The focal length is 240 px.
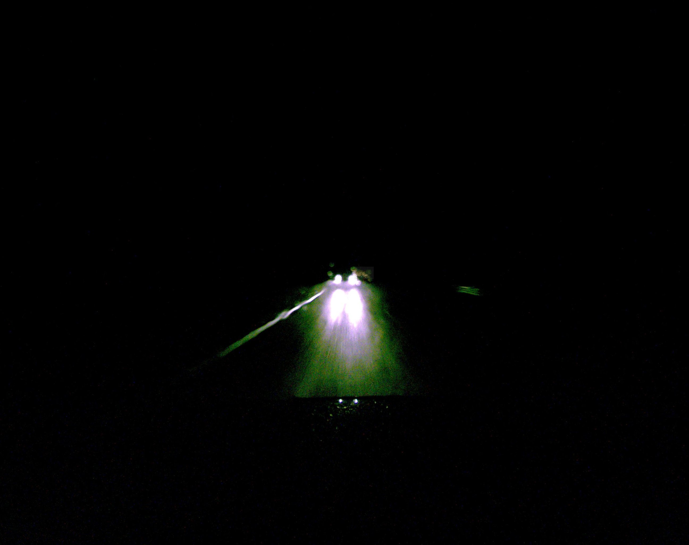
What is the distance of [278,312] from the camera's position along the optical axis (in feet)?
31.1

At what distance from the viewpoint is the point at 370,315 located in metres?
9.64

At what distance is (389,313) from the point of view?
9.73 meters

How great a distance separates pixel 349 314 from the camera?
32.0 ft

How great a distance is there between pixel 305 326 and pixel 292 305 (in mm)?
4031

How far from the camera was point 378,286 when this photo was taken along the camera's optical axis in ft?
83.4

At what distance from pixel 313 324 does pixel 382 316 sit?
276cm

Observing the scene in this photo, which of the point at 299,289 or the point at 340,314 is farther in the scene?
the point at 299,289

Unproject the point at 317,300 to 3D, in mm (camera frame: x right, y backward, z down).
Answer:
(-1720, -14758, 1541)

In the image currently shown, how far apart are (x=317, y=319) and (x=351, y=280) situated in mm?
17522

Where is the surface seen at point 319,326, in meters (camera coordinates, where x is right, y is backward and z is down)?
(-0.82, -7.62, 1.62)

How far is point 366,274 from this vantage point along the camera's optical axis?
65107 millimetres

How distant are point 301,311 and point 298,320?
6.86 ft

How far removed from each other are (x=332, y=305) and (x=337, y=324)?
4406mm

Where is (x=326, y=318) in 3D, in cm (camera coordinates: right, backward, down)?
(-72, -896, 161)

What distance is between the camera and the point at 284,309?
10.2 meters

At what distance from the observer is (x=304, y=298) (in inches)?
575

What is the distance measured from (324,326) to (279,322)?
68.7 inches

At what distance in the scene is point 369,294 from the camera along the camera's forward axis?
1767cm
